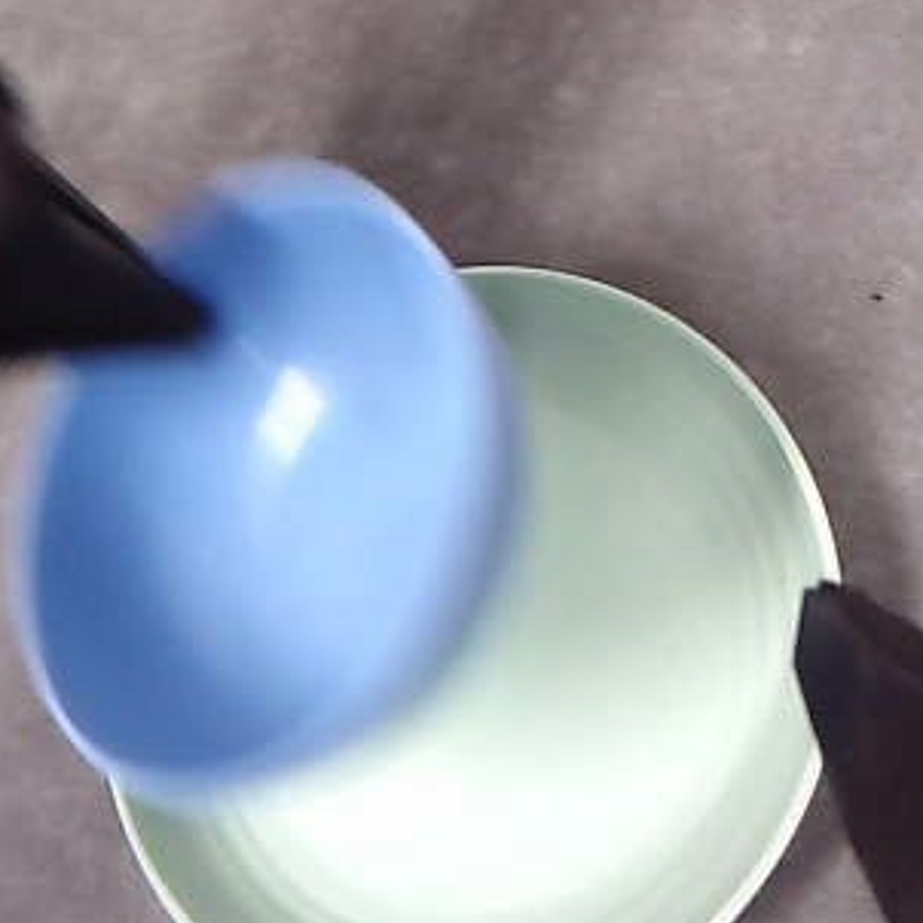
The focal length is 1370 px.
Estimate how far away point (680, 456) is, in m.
0.371
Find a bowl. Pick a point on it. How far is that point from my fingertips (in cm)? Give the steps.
Where the fingertips would meet: at (301, 629), depth: about 12.3 cm
Bowl: at (267, 469), depth: about 34.1 cm
Ahead = object depth - fingertip depth = 34.1 - 12.3 = 21.8 cm
Right of the fingertips: about -0.7 cm
Down from the fingertips: about 1.3 cm
Total distance = sqrt(ahead^2 + right^2 + down^2) = sqrt(21.8^2 + (-0.7)^2 + 1.3^2) = 21.8 cm
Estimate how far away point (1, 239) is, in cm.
29.3
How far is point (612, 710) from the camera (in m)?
0.348
